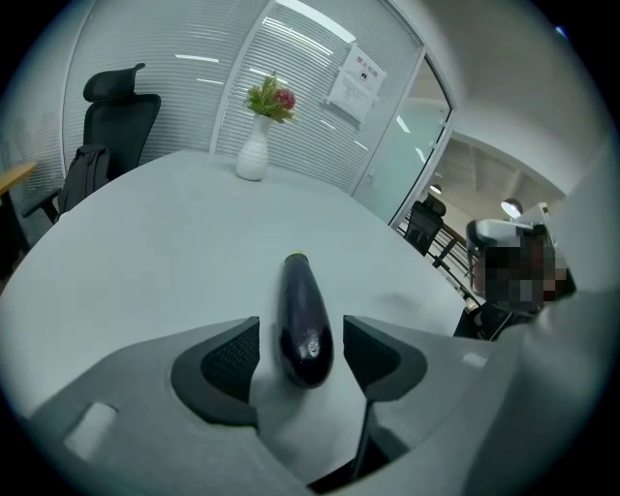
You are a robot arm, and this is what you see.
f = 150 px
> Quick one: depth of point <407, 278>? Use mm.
~313mm.
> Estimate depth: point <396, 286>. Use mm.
~267mm.
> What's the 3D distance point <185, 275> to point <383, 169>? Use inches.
~66.3in.
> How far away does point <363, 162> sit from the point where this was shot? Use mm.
~1060mm.
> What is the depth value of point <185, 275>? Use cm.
~12.6cm.
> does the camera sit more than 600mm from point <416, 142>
Yes.
